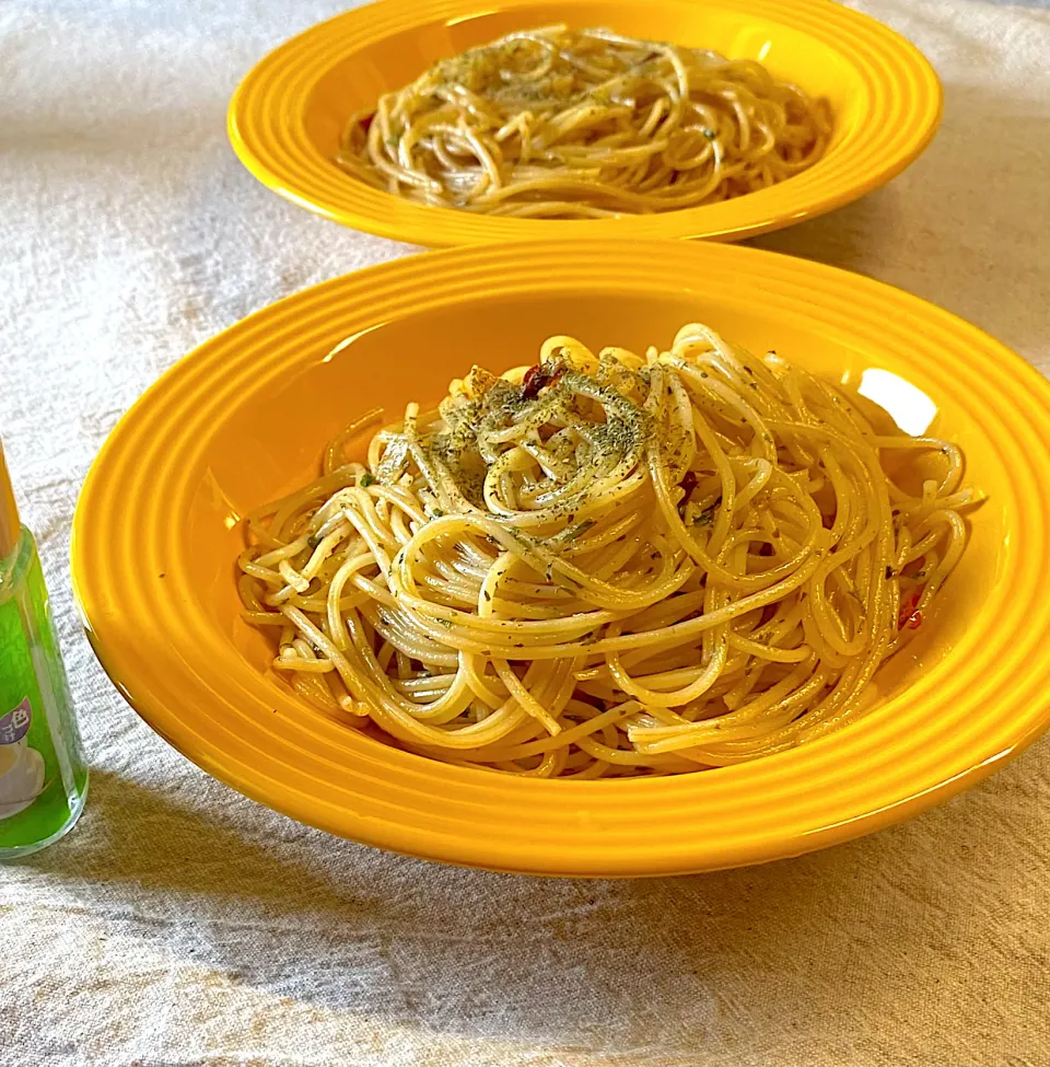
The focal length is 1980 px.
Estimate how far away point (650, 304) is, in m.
0.53
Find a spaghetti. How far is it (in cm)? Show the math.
Position in the image: (611, 560)
Endpoints: (245, 604), (961, 522)
Span in the image = √((961 - 245)² + (604 - 522)²) = 721 px
Physical span ≈ 16.5 cm
Depth = focal length · physical span / span in the image = 1980 · 16.5 / 721 = 45.3 cm
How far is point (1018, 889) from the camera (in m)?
0.41
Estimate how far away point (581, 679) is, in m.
0.44
